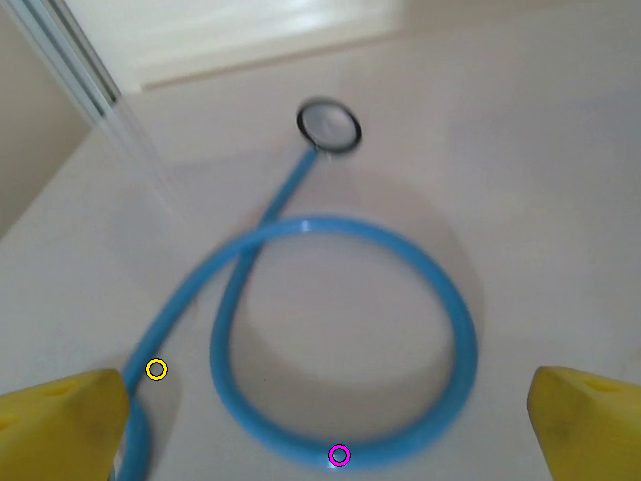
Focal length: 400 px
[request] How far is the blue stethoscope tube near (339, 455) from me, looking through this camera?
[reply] Somewhere near 13.6 cm.
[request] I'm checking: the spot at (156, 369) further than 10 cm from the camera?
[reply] Yes.
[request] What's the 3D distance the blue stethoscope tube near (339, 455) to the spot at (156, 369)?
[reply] Straight line: 9.7 cm.
